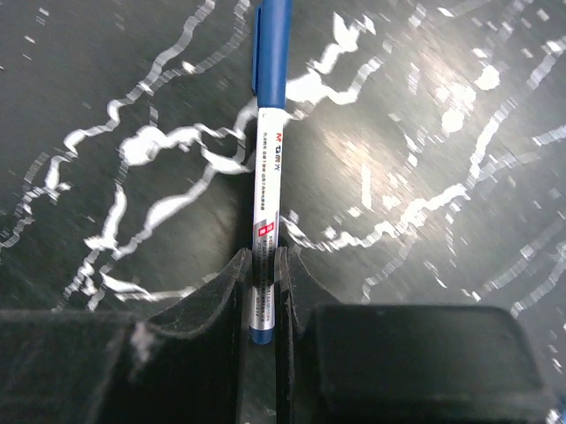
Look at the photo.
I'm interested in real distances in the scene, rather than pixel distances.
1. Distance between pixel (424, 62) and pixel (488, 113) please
3.5 cm
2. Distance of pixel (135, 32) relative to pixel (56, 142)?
5.8 cm
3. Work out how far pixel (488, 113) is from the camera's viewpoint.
14.4 cm
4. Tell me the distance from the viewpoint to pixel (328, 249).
15.6 cm
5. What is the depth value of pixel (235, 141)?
14.7 cm
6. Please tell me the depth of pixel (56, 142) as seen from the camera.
14.7 cm
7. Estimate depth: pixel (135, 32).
13.9 cm
